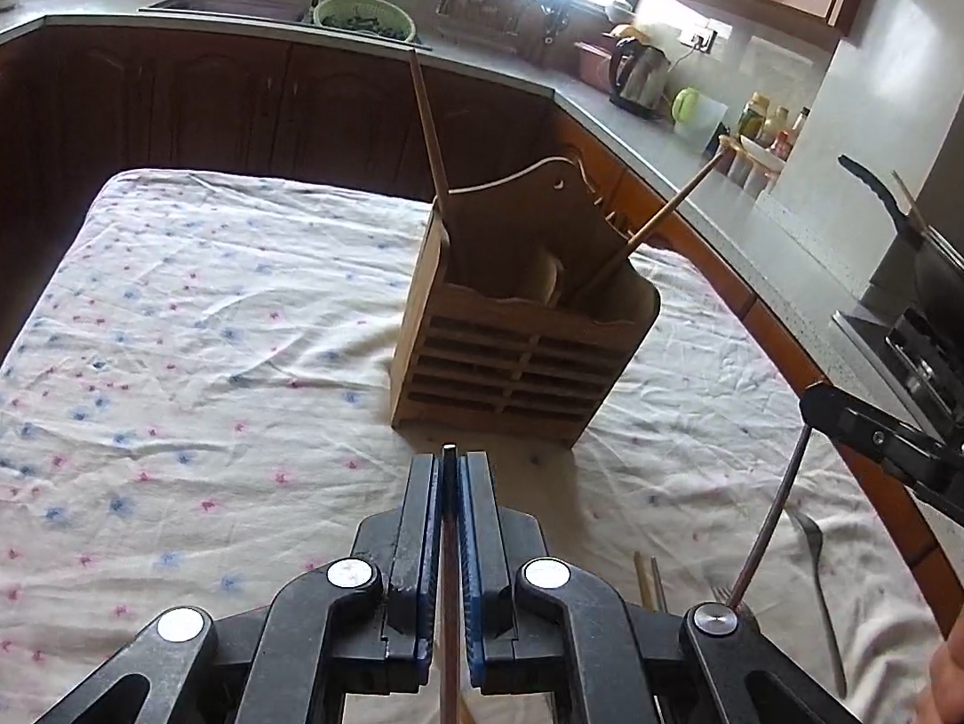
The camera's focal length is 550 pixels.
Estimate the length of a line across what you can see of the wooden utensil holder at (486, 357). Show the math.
Real size ~ 18.9 cm
Opposite edges: (515, 434), (543, 160)
Size in pixels = sqrt((543 - 515)**2 + (434 - 160)**2) = 275 px
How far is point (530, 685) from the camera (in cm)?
6.3
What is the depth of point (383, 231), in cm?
57.3
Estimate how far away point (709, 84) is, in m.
1.52
